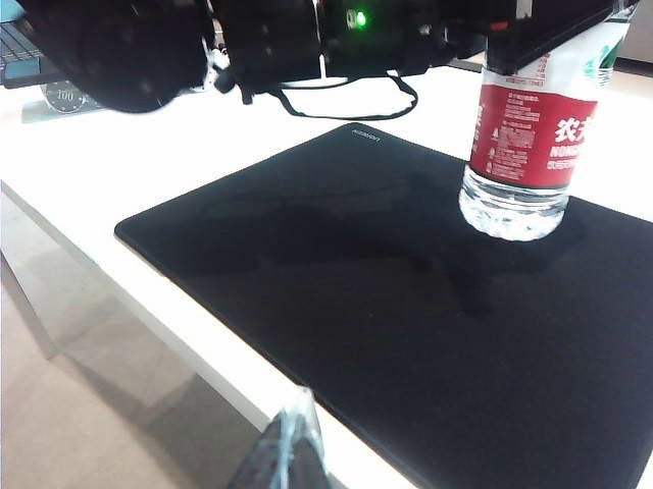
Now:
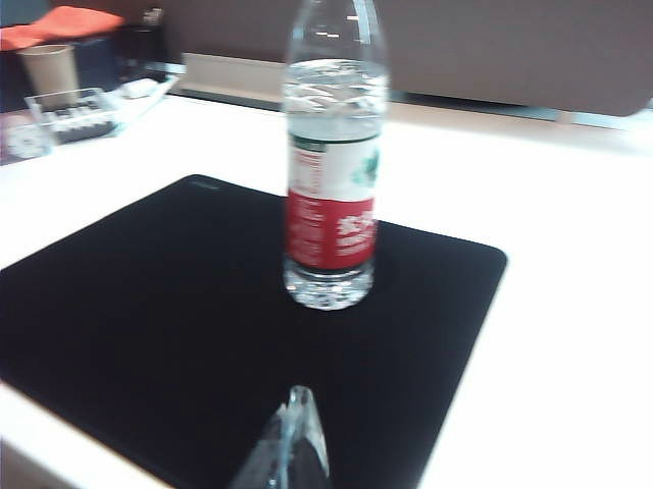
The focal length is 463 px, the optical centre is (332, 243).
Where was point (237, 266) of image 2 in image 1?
[403, 221]
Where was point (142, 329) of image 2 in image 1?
[314, 270]
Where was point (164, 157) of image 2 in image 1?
[324, 103]
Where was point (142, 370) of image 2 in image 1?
[316, 309]
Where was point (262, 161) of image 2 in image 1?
[423, 115]
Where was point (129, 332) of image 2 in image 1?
[301, 271]
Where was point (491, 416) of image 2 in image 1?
out of view
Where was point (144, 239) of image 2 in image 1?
[310, 182]
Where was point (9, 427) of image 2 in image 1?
[196, 341]
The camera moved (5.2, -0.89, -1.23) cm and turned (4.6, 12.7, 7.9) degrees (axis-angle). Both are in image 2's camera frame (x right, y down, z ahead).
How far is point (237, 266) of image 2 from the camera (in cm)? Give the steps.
Same point in image 1: (403, 221)
Lens distortion: small
With the camera's turn undone = (403, 221) rotated by (-4.6, -12.7, -7.9) degrees = (299, 256)
Shift in x = 299 − 237 = 62 px
Pixels from centre = 299 − 332 = -33 px
Depth = (focal length × move right − pixels from centre × move ahead) ÷ shift = (463 × 5.2 − (-33) × (-1.23)) ÷ 62 = (2407.6 − 40.59) ÷ 62 = 2367.01 ÷ 62 = 38.2 cm
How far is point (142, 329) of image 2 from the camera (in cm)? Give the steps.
Same point in image 1: (314, 270)
Lens distortion: small
With the camera's turn undone = (314, 270) rotated by (-4.6, -12.7, -7.9) degrees = (215, 319)
Shift in x = 215 − 142 = 73 px
Pixels from centre = 215 − 332 = -117 px
Depth = (focal length × move right − pixels from centre × move ahead) ÷ shift = (463 × 5.2 − (-117) × (-1.23)) ÷ 73 = (2407.6 − 143.91) ÷ 73 = 2263.69 ÷ 73 = 31.0 cm
